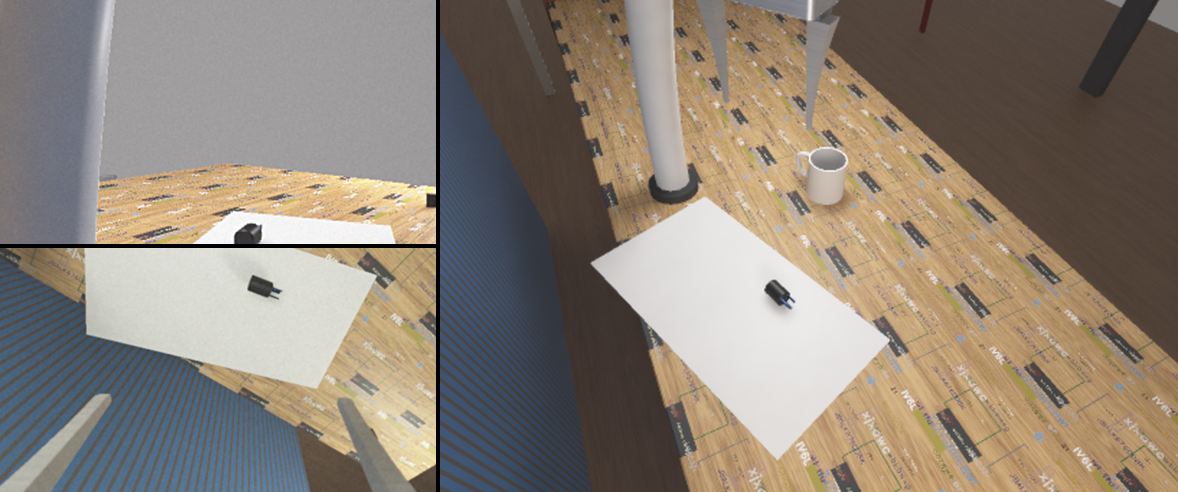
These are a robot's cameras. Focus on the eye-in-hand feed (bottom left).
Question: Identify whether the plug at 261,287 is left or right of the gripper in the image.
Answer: right

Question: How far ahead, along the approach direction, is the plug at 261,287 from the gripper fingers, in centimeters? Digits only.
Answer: 27.3

